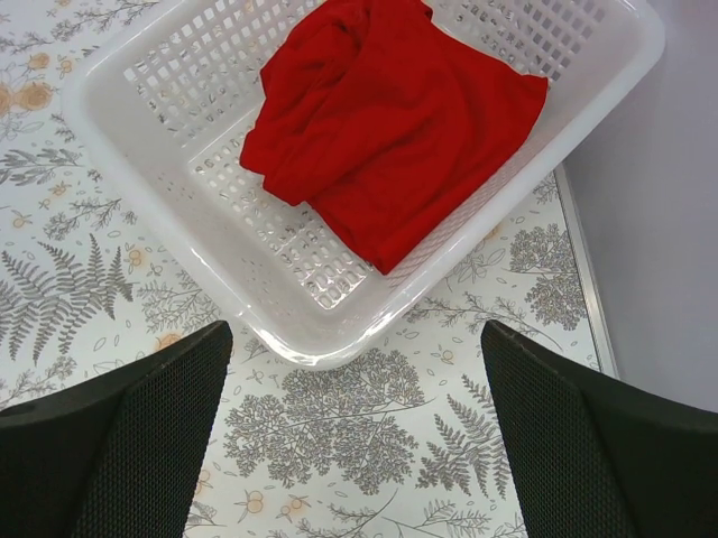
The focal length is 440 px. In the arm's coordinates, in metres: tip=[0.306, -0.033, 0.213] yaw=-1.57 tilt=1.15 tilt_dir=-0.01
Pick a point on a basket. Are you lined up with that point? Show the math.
Basket: pixel (163, 103)
Where the gripper would land, going straight down: (356, 357)
Offset right in the image ≈ -0.149 m
Offset up in the image ≈ 0.196 m
Image right, in the arm's axes = (cos(yaw), sin(yaw)) = (cos(-1.57), sin(-1.57)) = (0.001, -1.000)
Image up, in the arm's axes = (-sin(yaw), cos(yaw)) = (1.000, 0.001)
Move = offset right × image right + offset up × image up = -0.149 × (0.001, -1.000) + 0.196 × (1.000, 0.001) = (0.196, 0.149) m
Goal = tip + move = (0.306, -0.033) + (0.196, 0.149) = (0.502, 0.116) m
Length of the move = √(0.196² + 0.149²) = 0.246 m
Lined up (within 0.02 m)? 0.246 ≥ 0.02, so no
